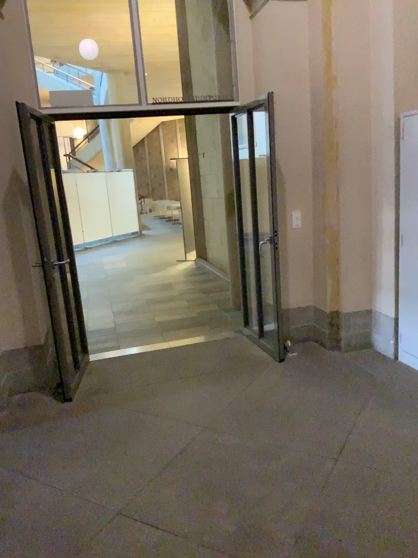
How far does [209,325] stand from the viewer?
4.89 meters

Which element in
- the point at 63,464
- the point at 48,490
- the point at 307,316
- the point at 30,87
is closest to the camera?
the point at 48,490

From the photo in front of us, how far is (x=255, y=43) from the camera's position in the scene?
4.07 m

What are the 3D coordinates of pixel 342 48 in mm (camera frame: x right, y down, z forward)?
(1039, -1745, 3607)

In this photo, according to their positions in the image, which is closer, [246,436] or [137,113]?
[246,436]

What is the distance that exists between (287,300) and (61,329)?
2.06 metres

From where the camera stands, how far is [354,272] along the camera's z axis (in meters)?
3.85

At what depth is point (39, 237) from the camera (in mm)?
3510

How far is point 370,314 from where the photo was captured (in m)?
3.95

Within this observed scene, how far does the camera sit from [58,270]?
3395mm

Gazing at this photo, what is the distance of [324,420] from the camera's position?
9.50 feet

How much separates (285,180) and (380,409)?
78.7 inches

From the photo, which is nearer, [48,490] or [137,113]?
[48,490]

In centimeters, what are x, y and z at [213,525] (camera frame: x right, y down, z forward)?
(2, 115, 211)

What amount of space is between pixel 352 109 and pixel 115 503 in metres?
3.19

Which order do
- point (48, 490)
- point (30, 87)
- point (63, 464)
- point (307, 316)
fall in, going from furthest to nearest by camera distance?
point (307, 316)
point (30, 87)
point (63, 464)
point (48, 490)

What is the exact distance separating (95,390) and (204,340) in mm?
1237

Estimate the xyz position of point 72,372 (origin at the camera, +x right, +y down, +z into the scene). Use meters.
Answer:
(-1.14, 0.83, 3.88)

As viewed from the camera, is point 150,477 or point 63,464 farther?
point 63,464

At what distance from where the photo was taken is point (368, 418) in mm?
2871

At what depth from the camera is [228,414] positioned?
121 inches

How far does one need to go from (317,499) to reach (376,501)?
270 millimetres

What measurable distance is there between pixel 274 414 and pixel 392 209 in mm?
1837
